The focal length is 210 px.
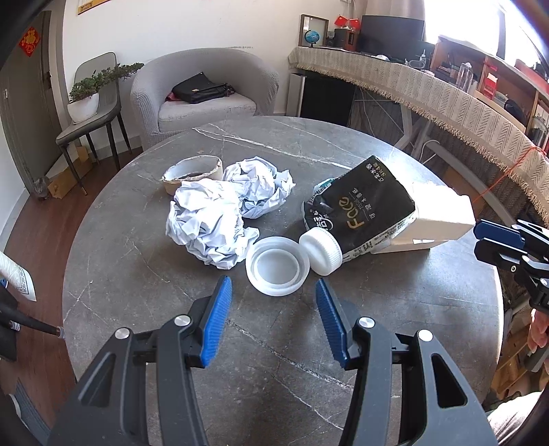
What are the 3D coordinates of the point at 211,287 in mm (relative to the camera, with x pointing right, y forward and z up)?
(-39, 127, -38)

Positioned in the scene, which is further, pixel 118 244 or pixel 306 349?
pixel 118 244

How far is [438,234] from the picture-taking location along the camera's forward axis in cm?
11.6

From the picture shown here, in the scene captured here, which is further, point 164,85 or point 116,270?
point 164,85

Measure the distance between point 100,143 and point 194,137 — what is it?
1.561 metres

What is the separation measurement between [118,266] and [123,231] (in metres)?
0.036

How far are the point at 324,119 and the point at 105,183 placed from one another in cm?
160.8

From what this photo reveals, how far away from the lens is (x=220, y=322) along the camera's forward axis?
0.294 ft

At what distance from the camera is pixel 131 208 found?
0.167 metres

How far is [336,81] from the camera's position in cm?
119.7

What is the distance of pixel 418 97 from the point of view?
56.6 centimetres

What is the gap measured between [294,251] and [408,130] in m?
1.195

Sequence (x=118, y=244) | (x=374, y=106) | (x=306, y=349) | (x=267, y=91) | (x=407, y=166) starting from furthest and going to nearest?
(x=374, y=106) > (x=267, y=91) > (x=407, y=166) > (x=118, y=244) > (x=306, y=349)

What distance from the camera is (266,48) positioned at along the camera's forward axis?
1117 millimetres

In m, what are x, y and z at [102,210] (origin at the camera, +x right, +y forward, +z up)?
(-0.173, 0.163, 0.018)

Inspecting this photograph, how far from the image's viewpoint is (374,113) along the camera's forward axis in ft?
4.148

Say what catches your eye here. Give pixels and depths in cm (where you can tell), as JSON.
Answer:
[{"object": "potted plant", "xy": [86, 99]}, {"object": "white carton", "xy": [443, 219], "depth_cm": 10.2}, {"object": "cardboard tape ring", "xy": [192, 173]}, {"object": "round grey marble table", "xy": [275, 343], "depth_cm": 10.6}, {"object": "black tissue pack", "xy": [360, 212], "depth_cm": 12.7}, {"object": "cloth-covered desk", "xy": [446, 92]}]

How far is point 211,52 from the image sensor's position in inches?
37.44
